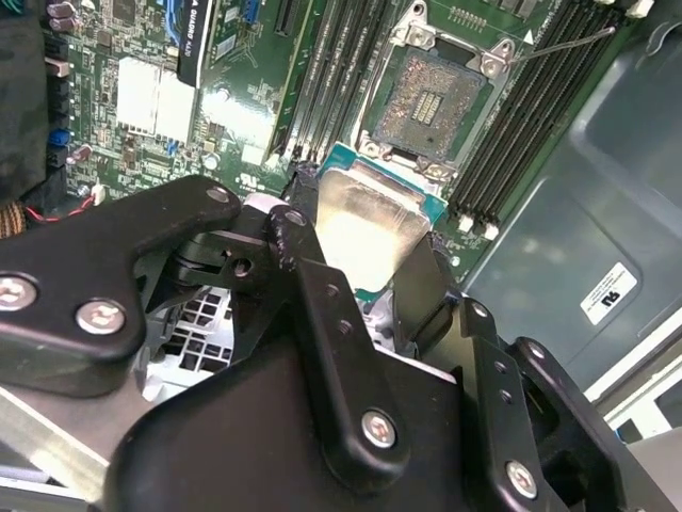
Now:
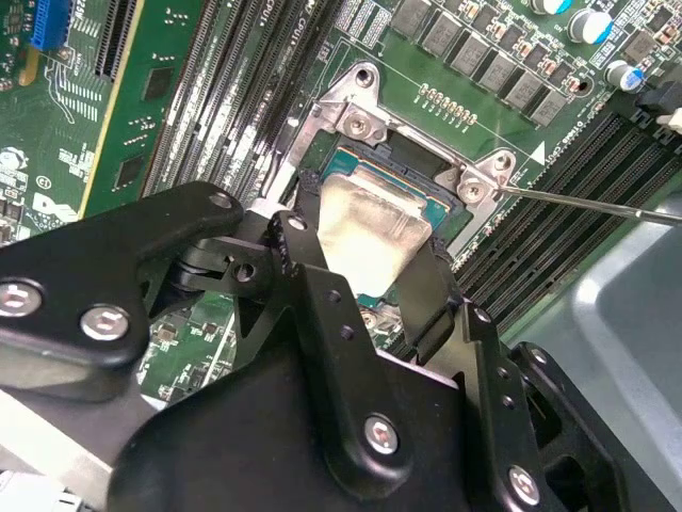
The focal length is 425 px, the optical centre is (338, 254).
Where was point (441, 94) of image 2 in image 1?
[463, 10]
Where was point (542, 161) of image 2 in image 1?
[532, 42]
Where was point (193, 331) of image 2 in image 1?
hidden
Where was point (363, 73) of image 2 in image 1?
[417, 7]
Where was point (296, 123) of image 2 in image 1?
[382, 44]
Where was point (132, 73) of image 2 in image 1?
[308, 21]
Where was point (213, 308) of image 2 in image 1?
hidden
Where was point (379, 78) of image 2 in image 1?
[426, 8]
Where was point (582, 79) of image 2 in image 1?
out of view
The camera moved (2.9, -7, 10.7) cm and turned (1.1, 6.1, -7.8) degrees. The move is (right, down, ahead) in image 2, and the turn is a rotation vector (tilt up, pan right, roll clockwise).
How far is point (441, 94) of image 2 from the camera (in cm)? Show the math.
In image 1: (463, 10)
Lens distortion: small
Without the rotation = (463, 10) rotated by (-1.1, -6.1, 7.8) degrees = (444, 43)
Disparity in y = 43 - 94 = -51 px
Pixels from centre = 43 - 254 = -211 px
Depth = (focal length · move down - pixels from centre · move ahead) / disparity = (425 · (-7) - (-211) · 10.7) / (-51) = (-2975 - (-2257.7)) / (-51) = -717.3 / (-51) = 14.1 cm
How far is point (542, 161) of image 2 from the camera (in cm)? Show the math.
In image 1: (532, 42)
Lens distortion: small
Without the rotation = (532, 42) rotated by (-1.1, -6.1, 7.8) degrees = (503, 85)
Disparity in y = 85 - 161 = -76 px
Pixels from centre = 85 - 254 = -169 px
Depth = (focal length · move down - pixels from centre · move ahead) / disparity = (425 · (-7) - (-169) · 10.7) / (-76) = (-2975 - (-1808.3)) / (-76) = -1166.7 / (-76) = 15.4 cm
